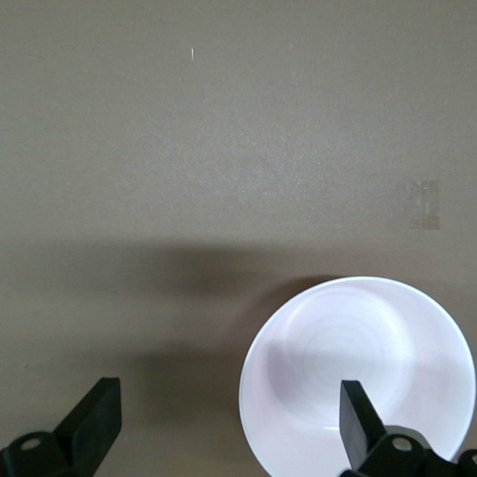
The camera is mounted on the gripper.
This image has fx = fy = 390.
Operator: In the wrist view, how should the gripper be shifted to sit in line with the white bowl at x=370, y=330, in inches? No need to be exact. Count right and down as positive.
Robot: [3, 0]
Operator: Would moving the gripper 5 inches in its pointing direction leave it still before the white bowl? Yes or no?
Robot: No.
